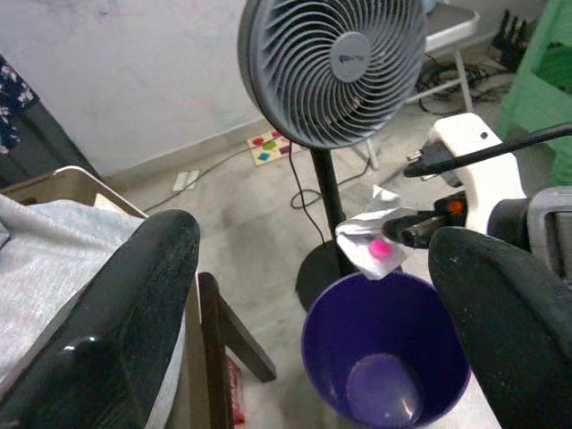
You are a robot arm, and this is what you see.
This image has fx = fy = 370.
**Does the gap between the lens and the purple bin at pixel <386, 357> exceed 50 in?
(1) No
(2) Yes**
(1) No

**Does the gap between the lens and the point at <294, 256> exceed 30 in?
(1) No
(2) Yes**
(2) Yes

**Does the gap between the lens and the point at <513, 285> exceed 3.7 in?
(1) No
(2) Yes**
(1) No

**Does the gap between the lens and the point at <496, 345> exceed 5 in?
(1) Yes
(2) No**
(2) No

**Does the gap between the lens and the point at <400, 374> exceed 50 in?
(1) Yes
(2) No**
(2) No

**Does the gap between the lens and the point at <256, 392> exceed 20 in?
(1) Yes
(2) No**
(1) Yes

